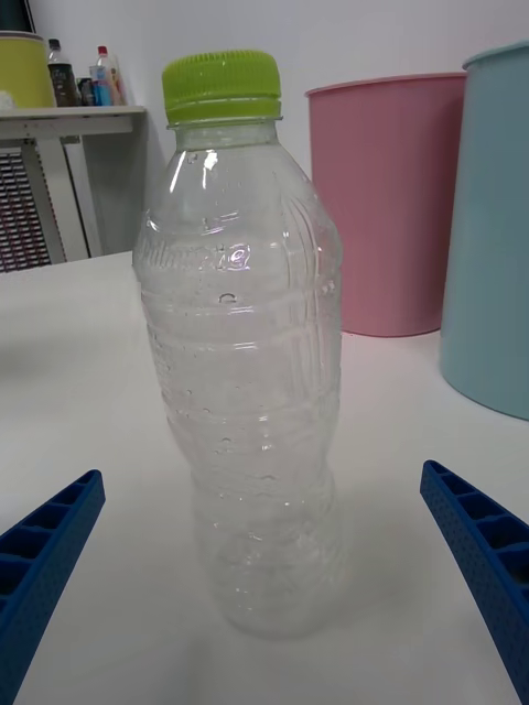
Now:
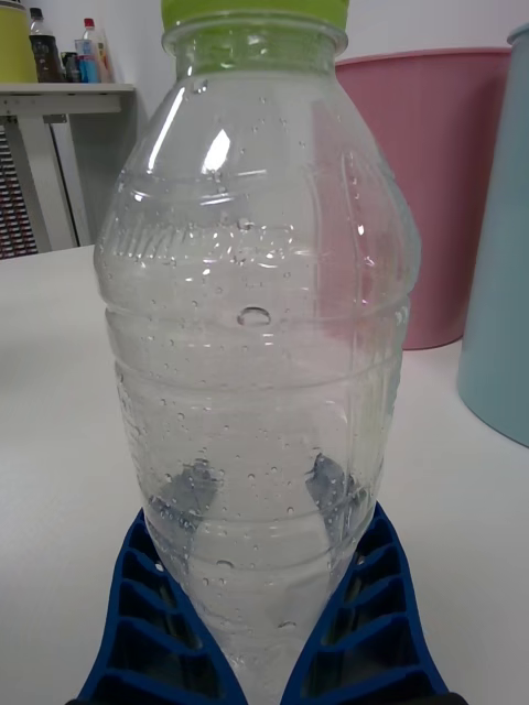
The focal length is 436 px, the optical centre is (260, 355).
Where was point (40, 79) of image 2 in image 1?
[57, 104]
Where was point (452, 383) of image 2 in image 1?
[433, 364]
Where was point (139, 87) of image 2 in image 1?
[149, 108]
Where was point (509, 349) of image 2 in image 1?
[474, 327]
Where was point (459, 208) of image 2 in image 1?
[434, 210]
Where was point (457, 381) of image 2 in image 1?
[436, 361]
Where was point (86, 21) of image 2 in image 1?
[100, 49]
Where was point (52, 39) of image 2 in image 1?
[69, 66]
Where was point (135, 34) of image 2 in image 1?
[145, 60]
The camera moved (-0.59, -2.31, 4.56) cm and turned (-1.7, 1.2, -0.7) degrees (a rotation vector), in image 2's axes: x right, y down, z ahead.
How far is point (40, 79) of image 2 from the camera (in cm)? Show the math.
Same point in image 1: (57, 104)
Lens distortion: too large to triangulate
Depth by eye ≈ 124.9 cm
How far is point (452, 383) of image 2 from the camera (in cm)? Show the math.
Same point in image 1: (433, 364)
Lens distortion: small
Without the rotation = (433, 364) rotated by (1.7, -1.2, 0.7) degrees = (422, 353)
Disparity in x = 422 − 452 = -30 px
Pixels from centre = 422 − 260 = 162 px
Depth = (focal length × move right − pixels from centre × move ahead) ÷ disparity = (436 × (-0.59) − 162 × 4.56) ÷ (-30) = (-257.24 − 738.72) ÷ (-30) = -995.96 ÷ (-30) = 33.2 cm
